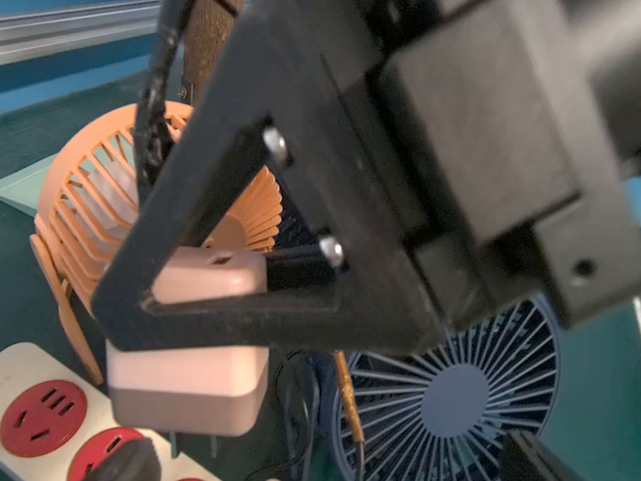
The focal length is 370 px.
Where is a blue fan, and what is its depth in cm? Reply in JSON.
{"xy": [442, 403], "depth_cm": 18.6}
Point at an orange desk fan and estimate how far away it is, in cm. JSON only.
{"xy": [87, 206], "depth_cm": 18.1}
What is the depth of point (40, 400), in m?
0.190
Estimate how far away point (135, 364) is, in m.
0.094
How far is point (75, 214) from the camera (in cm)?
18.1
